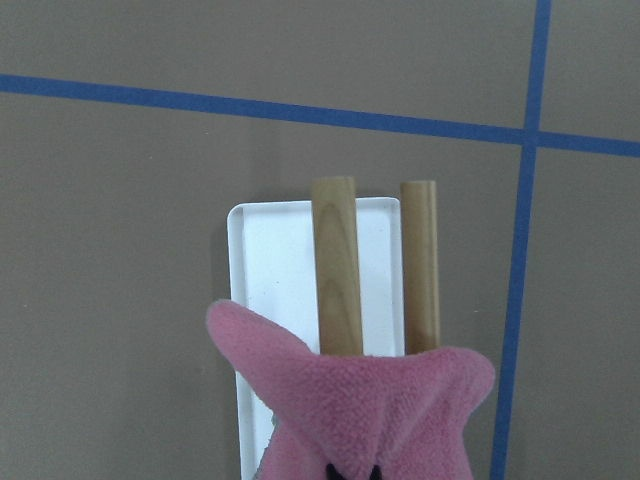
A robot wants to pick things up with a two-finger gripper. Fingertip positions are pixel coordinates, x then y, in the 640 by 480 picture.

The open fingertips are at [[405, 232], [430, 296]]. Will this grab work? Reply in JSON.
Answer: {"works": false, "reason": "too_narrow"}

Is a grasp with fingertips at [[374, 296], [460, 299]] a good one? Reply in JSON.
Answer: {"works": true}

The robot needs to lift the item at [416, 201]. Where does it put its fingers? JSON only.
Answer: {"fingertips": [[383, 264], [451, 264]]}

